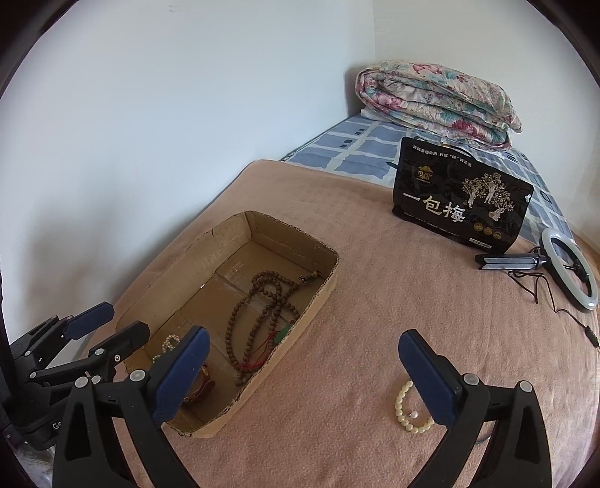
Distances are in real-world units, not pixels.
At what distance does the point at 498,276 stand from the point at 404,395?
0.27m

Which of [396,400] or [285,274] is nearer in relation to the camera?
[396,400]

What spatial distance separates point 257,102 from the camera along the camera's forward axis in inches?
18.08

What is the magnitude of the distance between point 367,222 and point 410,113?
0.73m

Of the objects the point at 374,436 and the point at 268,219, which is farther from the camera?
the point at 268,219

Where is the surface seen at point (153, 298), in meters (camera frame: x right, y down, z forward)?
(-0.192, 0.049, 0.253)

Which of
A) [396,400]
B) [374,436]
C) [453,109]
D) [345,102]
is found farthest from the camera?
[345,102]

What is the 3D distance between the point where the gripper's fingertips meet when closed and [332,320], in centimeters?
15.5

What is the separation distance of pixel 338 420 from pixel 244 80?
0.63m

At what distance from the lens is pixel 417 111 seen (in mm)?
714

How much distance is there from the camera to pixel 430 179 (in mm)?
311

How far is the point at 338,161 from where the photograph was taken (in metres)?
0.57

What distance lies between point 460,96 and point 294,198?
32.05 inches

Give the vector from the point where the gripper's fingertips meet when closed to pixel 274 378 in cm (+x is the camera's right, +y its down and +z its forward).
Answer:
(-3.2, 9.4, 10.4)

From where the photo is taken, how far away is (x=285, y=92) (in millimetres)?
520

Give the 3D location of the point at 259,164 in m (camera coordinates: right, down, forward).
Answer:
(-0.101, -0.229, 0.513)

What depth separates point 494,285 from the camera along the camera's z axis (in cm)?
27.7

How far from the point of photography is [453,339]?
23.7 cm

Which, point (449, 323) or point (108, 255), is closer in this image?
point (449, 323)

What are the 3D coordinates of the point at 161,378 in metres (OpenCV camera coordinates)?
(-0.050, 0.042, 0.064)

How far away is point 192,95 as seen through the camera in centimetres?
31.4

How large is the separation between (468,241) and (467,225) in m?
0.04

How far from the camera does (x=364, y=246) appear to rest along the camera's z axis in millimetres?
351

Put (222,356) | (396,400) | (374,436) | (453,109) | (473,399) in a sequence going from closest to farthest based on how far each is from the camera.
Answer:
(473,399)
(374,436)
(396,400)
(222,356)
(453,109)

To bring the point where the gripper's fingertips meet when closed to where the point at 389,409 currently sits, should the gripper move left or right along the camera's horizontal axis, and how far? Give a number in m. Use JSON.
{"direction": "right", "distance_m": 0.092}

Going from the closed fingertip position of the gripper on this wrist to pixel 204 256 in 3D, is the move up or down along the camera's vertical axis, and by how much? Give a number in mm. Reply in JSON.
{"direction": "up", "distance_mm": 43}

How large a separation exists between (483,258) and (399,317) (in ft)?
0.60
